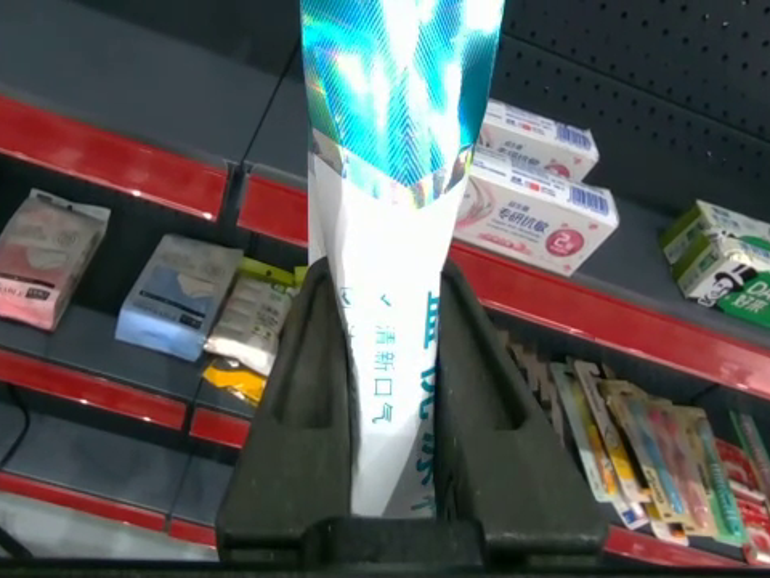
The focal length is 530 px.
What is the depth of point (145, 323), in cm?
73.6
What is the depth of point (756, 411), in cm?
97.9
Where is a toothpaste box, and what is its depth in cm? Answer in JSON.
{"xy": [536, 217], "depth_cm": 39.2}
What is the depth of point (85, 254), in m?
0.785
